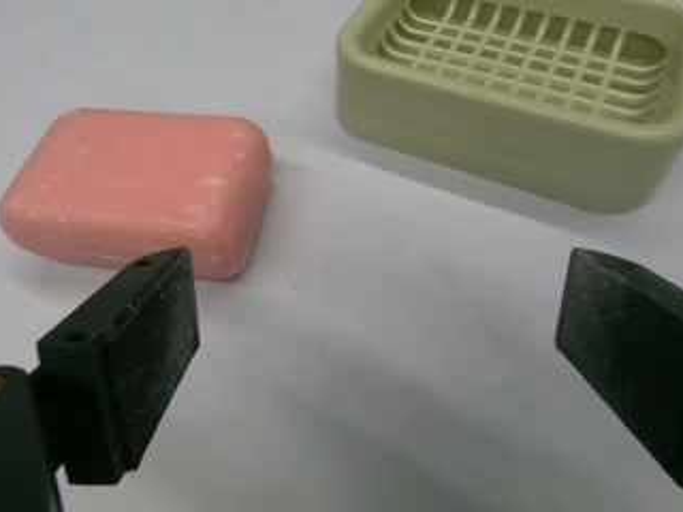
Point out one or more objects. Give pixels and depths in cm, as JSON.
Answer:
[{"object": "pink soap", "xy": [141, 190], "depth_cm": 13.8}]

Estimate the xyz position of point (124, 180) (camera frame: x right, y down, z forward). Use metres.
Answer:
(-0.066, -0.023, 0.141)

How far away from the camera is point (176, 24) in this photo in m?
0.236

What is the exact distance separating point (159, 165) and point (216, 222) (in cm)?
2.9

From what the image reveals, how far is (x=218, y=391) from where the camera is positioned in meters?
0.133

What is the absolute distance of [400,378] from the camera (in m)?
0.132

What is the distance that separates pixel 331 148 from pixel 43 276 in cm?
11.3

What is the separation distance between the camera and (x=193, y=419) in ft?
0.423

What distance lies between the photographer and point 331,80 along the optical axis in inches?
8.09

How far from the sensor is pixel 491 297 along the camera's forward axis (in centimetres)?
14.5

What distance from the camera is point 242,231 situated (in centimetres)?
14.0

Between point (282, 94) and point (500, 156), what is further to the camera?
point (282, 94)

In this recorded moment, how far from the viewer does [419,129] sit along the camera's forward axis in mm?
167

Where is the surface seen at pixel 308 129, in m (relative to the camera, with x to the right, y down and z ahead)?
(-0.014, -0.052, 0.189)

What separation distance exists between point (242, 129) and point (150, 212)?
41 mm

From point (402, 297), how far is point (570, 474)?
0.065m

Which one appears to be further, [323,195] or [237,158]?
[323,195]

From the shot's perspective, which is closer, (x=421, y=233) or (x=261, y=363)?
(x=261, y=363)
